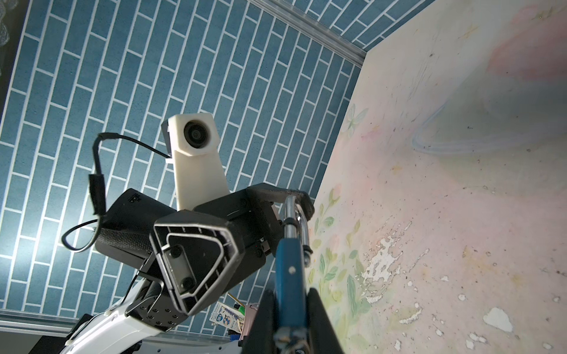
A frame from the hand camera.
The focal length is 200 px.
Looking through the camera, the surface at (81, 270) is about 22.7 inches away.
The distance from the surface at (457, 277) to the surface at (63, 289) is 36.5 inches.
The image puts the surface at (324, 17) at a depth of 22.7 inches.
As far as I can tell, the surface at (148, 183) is 22.7 inches from the camera.
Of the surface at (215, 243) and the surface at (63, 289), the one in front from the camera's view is the surface at (215, 243).
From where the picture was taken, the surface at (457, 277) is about 9.1 inches away.
